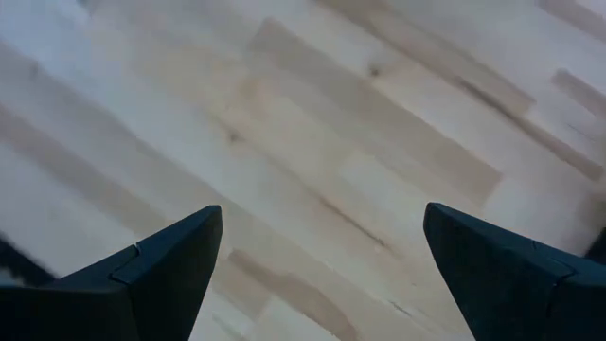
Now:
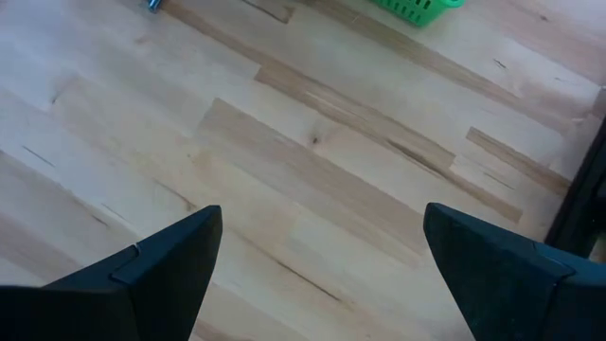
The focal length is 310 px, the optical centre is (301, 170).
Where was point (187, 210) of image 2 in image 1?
[231, 142]
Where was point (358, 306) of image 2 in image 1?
[405, 253]
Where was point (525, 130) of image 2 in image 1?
out of view
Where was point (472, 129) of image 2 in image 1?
[560, 71]
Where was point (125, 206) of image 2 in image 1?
[168, 134]
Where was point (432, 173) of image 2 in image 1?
[504, 119]
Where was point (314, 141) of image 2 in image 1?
[374, 74]
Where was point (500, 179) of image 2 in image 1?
[583, 131]
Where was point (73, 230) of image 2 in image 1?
[116, 155]
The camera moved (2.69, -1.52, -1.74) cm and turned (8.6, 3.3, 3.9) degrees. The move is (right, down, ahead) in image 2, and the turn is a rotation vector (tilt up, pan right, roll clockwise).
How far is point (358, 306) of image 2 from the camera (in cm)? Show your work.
Same point in image 1: (405, 253)
Lens distortion: small
With the camera's turn undone = (405, 253) rotated by (-8.6, -3.3, -3.9) degrees = (397, 296)
Shift in x = 397 - 358 = 39 px
Pixels from centre = 397 - 301 = 96 px
Depth = (focal length · move right - pixels from centre · move ahead) / shift = (310 · 2.69 - 96 · (-1.74)) / 39 = (833.9 - (-167.04)) / 39 = 1000.94 / 39 = 25.7 cm
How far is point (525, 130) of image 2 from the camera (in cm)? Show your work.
Same point in image 1: out of view, so can't triangulate
Depth ≈ 26.5 cm
